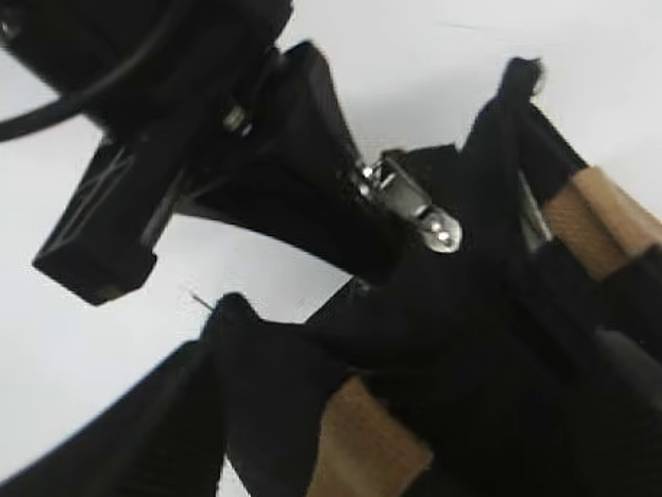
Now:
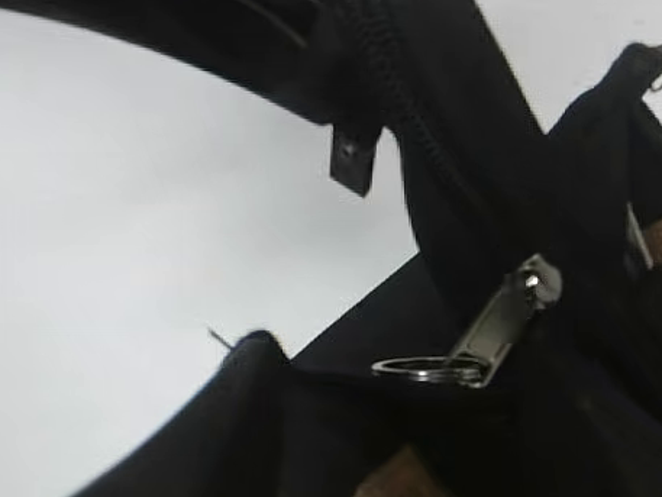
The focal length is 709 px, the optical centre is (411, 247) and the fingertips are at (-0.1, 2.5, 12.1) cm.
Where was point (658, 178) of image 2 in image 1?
[545, 163]
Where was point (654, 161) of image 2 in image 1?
[541, 149]
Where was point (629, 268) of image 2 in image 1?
[528, 238]
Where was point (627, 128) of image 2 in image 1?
[514, 124]
